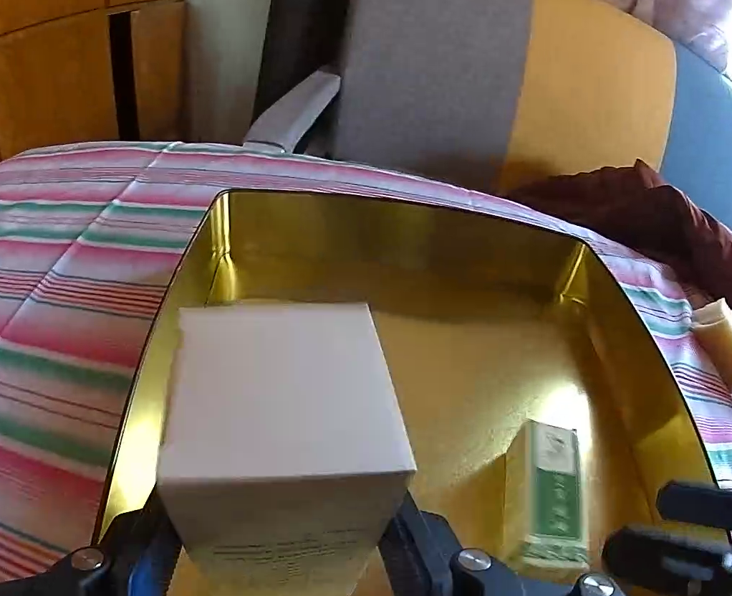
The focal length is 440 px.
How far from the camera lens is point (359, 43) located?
0.827 metres

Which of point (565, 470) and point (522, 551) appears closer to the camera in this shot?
point (522, 551)

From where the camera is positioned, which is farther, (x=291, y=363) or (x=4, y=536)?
(x=4, y=536)

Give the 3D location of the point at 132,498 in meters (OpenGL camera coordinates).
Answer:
(-0.076, -0.066, -0.121)

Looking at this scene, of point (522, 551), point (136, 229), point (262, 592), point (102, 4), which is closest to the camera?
point (262, 592)

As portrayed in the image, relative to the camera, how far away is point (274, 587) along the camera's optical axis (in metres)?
0.109

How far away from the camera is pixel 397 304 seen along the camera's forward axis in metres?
0.286

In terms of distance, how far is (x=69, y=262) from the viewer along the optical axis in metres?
0.271

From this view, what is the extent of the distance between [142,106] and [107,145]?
575 mm

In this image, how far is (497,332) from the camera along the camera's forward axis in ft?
0.934

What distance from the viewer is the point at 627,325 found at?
0.267m

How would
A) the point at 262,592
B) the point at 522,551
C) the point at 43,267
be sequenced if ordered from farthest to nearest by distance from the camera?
the point at 43,267 → the point at 522,551 → the point at 262,592

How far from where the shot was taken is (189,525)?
0.077 metres

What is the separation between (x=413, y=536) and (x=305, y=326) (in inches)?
2.10

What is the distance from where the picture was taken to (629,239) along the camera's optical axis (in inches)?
19.24

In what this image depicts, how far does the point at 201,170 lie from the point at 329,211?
0.637 ft

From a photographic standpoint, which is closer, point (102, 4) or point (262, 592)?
point (262, 592)

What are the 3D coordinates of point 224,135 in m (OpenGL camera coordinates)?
(-0.409, 0.510, -1.243)

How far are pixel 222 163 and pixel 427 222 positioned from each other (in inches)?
9.41

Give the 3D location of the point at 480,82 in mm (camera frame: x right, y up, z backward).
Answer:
(257, 452, -830)

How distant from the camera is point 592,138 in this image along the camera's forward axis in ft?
2.755

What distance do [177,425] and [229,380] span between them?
1.5 cm

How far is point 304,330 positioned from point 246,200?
19.4cm
